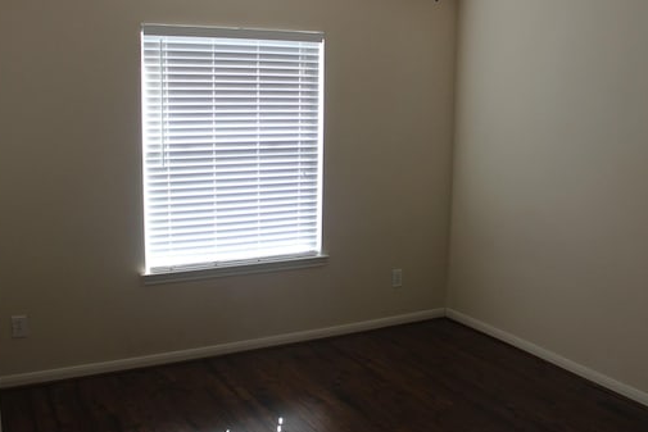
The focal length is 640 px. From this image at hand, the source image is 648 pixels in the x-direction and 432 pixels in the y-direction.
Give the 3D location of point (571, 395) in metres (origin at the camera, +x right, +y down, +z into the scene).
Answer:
(1.37, 1.00, 3.60)

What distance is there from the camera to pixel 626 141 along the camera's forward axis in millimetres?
3482

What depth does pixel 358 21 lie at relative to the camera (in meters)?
4.18

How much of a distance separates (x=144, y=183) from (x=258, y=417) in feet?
4.90

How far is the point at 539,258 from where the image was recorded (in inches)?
161

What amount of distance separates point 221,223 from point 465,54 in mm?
2099

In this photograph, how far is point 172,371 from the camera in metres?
3.83

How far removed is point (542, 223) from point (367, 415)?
1.68 meters

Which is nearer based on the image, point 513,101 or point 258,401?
point 258,401

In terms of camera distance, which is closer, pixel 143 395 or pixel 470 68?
pixel 143 395

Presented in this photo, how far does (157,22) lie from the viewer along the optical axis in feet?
11.9

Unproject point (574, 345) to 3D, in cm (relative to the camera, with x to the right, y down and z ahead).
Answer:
(150, 78, 390)

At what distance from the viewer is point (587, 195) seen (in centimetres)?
373

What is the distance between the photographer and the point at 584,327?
382 centimetres

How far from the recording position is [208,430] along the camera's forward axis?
3.15 meters

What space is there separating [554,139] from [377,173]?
1.18 meters

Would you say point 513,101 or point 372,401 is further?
point 513,101

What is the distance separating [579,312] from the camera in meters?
3.85

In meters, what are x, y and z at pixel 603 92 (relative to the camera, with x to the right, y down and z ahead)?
(1.56, -0.69, 3.57)

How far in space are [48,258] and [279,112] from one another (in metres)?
1.64

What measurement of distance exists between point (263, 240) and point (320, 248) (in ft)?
1.36
